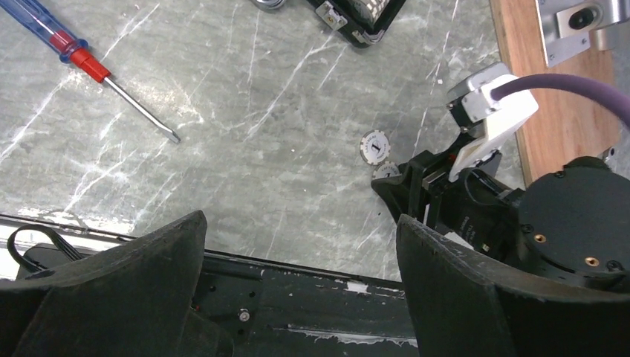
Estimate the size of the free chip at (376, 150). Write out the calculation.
Actual size ≈ 3.8 cm
Edge pixels: (367, 133), (382, 162)
Size in the image = √((382 - 367)² + (162 - 133)²) = 33 px
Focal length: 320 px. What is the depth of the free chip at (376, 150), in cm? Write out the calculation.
Distance from the camera = focal length × actual size / size in the image = 320 × 3.8 / 33 = 36.8 cm
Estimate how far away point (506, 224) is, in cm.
23.1
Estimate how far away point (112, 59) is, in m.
0.265
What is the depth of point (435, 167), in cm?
25.1
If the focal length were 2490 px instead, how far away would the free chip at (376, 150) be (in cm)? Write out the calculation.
Distance from the camera = focal length × actual size / size in the image = 2490 × 3.8 / 33 = 286.7 cm
